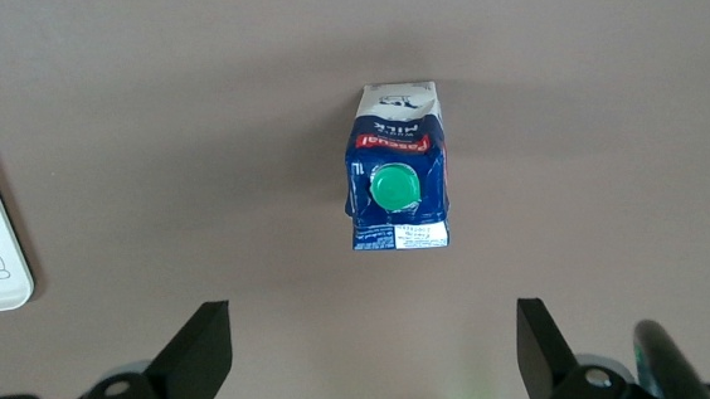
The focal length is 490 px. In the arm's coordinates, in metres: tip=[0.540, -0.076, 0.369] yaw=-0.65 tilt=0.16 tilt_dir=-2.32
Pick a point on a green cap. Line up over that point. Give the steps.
Green cap: pixel (395, 184)
Going straight down, the gripper lands at: (394, 119)
Offset right in the picture ≈ 0.003 m
Offset up in the picture ≈ -0.023 m
Picture right, in the arm's axes = (cos(yaw), sin(yaw)) = (cos(-0.65), sin(-0.65)) = (0.796, -0.605)
Picture up, in the arm's axes = (-sin(yaw), cos(yaw)) = (0.605, 0.796)
Move = offset right × picture right + offset up × picture up = 0.003 × (0.796, -0.605) + (-0.023) × (0.605, 0.796) = (-0.012, -0.020) m
New position = tip + move = (0.540, -0.076) + (-0.012, -0.020) = (0.528, -0.096) m
Length of the move = √((-0.012)² + (-0.020)²) = 0.023 m
Lined up already (within 0.02 m)? 0.023 ≥ 0.02, so no
